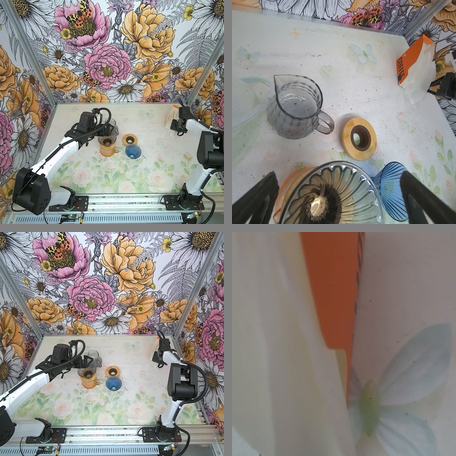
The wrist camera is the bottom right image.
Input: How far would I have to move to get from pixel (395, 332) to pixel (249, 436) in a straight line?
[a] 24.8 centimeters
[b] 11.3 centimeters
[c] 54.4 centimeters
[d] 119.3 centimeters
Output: b
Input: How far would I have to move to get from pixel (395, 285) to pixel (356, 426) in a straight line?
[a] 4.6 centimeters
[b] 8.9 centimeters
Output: b
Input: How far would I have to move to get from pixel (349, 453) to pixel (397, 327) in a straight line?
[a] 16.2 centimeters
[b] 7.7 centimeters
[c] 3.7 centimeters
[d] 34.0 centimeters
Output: b
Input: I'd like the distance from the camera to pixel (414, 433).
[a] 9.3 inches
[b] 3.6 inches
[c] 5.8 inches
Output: c
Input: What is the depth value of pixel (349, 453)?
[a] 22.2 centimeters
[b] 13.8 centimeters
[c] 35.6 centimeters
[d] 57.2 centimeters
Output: b
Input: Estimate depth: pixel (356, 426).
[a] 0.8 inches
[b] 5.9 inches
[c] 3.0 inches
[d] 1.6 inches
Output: b
